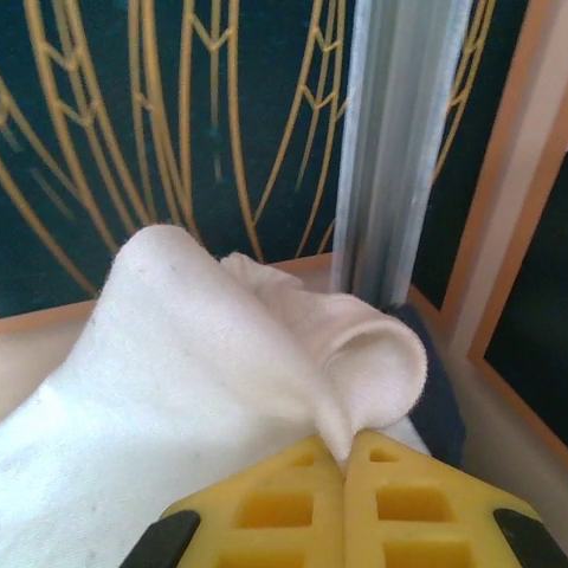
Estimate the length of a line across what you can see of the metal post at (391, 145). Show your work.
Actual span ≈ 5.7 cm
Opposite edges: (343, 136), (437, 155)
Apparent span = √((437 - 343)² + (155 - 136)²) = 96 px
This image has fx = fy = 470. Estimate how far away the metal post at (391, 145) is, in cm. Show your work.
Distance = focal length × actual span / apparent span = 470 × 5.7 / 96 = 27.9 cm
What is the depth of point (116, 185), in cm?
24.1
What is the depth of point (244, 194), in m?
0.28
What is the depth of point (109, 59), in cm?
20.6
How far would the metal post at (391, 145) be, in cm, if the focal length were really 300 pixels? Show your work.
Distance = focal length × actual span / apparent span = 300 × 5.7 / 96 = 17.8 cm
